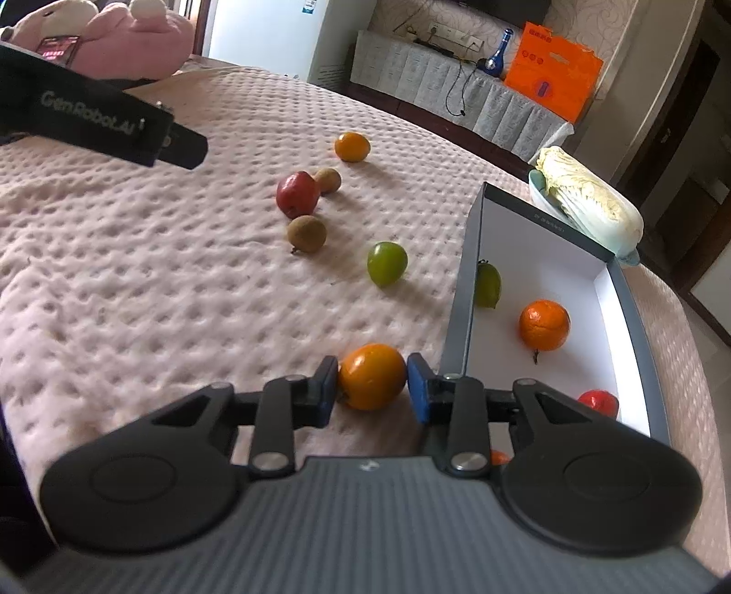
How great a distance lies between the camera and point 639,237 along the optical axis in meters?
0.346

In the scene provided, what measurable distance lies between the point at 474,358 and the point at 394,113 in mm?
1785

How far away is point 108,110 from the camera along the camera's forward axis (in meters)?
0.065

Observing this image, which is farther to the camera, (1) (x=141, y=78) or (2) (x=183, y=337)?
(1) (x=141, y=78)

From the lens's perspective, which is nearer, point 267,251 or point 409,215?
point 267,251

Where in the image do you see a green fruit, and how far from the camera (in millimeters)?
(488, 286), 229 millimeters

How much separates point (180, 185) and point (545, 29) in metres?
1.665

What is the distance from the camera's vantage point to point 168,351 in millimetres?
151

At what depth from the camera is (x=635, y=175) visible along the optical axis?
231.0 cm

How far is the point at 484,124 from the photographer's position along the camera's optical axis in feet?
4.954

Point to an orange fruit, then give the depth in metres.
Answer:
[371,383], 0.134 metres

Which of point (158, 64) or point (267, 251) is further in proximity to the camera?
point (158, 64)

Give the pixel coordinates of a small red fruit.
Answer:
(599, 402)

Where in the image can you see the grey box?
(462, 293)

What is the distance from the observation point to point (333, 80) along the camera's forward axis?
175.6cm

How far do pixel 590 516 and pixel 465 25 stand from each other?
7.358 ft

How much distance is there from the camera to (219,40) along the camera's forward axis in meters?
1.556

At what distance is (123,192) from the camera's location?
0.713ft

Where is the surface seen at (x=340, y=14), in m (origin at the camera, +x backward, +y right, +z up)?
(-1.383, -0.161, 1.418)

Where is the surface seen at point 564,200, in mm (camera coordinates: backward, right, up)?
(-404, 267, 112)

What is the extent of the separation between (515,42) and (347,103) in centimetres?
165.9

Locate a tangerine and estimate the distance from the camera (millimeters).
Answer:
(544, 325), 205 millimeters

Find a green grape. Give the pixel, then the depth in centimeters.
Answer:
(387, 263), 22.0 centimeters
